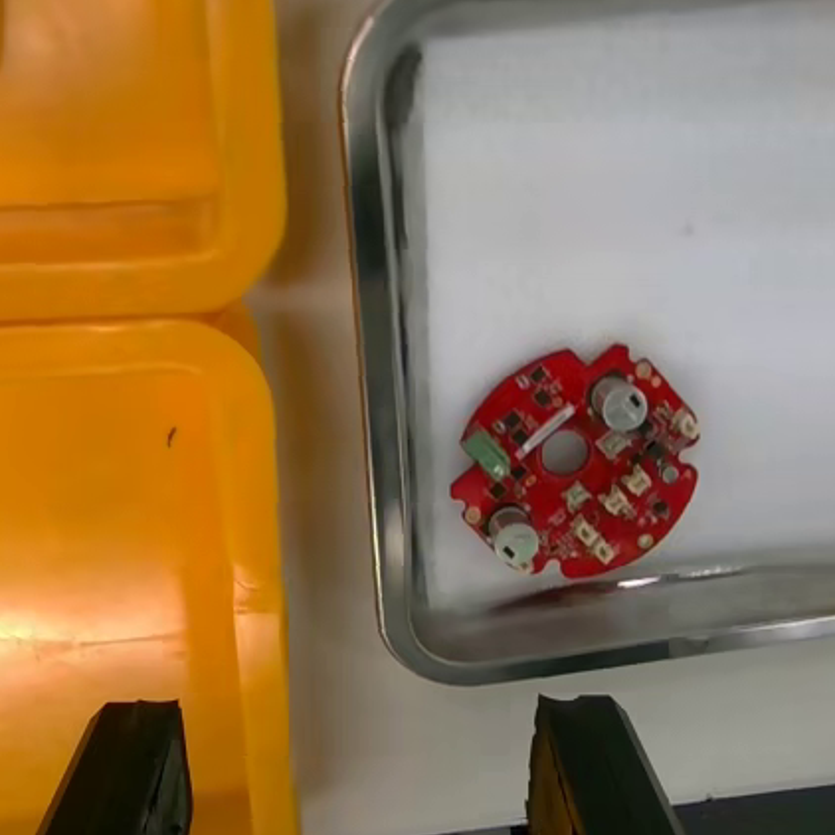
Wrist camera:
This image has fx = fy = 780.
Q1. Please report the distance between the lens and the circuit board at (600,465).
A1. 29.5 cm

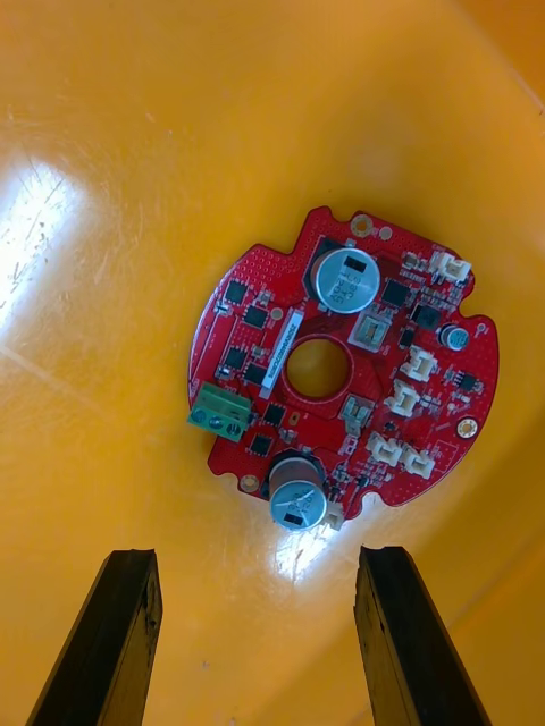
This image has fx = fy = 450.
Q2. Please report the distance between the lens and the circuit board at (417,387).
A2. 13.1 cm

